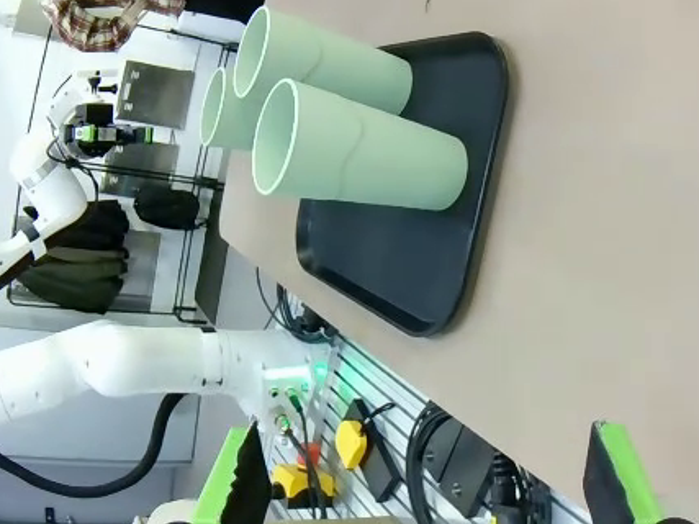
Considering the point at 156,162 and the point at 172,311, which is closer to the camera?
the point at 156,162

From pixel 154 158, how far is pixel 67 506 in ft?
9.986

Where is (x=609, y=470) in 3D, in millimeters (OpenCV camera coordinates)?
(53, 43, 109)

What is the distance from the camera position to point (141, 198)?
405.6cm

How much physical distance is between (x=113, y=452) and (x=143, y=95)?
2.653m

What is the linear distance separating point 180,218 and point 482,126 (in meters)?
3.972

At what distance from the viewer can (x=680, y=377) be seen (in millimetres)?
292

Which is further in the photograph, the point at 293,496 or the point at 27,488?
the point at 27,488

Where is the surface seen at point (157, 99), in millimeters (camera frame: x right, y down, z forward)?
(-1420, -1187, 4106)

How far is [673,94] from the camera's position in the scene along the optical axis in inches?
12.22

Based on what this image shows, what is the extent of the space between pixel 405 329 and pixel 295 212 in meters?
0.334

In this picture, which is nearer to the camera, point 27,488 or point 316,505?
point 316,505

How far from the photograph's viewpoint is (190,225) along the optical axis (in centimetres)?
429.4

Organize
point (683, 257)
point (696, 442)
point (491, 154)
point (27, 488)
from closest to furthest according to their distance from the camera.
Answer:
point (696, 442), point (683, 257), point (491, 154), point (27, 488)

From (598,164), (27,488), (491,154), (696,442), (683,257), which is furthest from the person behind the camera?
(27,488)

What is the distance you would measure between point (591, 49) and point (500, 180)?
0.123 metres

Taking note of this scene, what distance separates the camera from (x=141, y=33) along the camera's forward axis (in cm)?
391.0

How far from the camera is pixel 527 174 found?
41.7cm

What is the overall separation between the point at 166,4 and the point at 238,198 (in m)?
1.420

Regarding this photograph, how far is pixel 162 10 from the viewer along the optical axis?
205.7cm

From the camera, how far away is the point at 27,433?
379.5cm

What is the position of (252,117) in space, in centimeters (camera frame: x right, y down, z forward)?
(-10.2, -15.0, 60.1)

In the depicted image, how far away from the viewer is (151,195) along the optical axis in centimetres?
408.1
